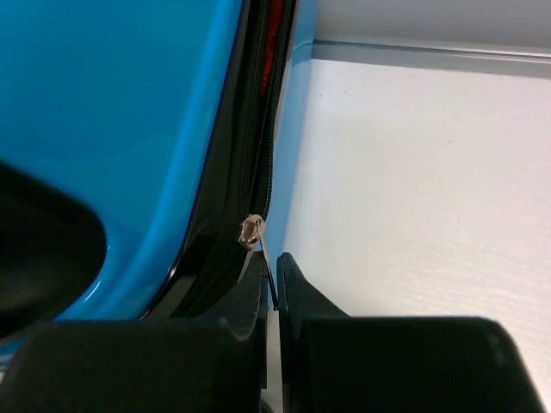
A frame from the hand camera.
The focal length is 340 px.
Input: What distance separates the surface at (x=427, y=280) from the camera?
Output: 23.3 cm
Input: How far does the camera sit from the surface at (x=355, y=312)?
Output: 23.5 cm
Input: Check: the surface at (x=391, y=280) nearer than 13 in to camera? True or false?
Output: True
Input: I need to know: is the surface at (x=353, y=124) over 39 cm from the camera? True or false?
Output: False
